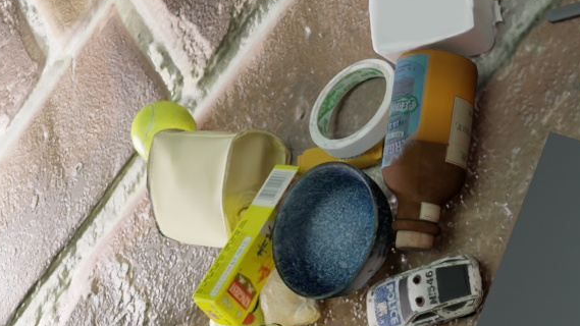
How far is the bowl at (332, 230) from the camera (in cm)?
78.4
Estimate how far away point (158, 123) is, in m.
0.93
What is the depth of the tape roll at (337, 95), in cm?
82.4
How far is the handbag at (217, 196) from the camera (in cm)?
88.6
